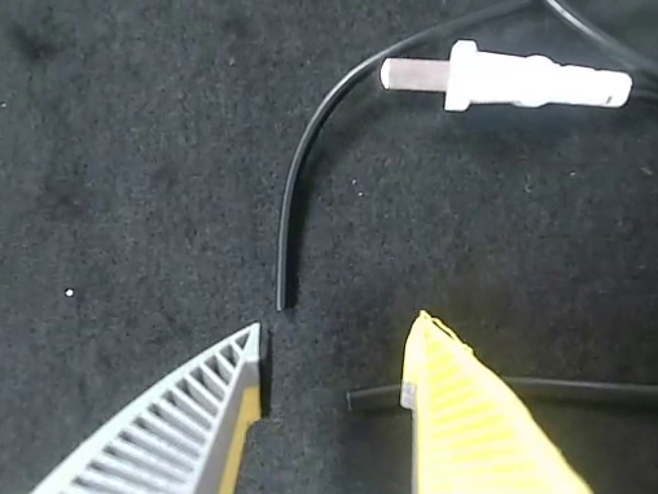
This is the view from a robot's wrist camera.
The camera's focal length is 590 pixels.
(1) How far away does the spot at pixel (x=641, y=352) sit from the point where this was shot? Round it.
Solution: 13 cm
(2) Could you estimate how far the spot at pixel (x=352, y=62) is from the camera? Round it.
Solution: 16 cm
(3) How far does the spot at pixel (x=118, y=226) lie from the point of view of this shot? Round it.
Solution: 17 cm
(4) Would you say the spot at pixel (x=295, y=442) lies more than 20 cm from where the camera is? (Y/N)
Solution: N
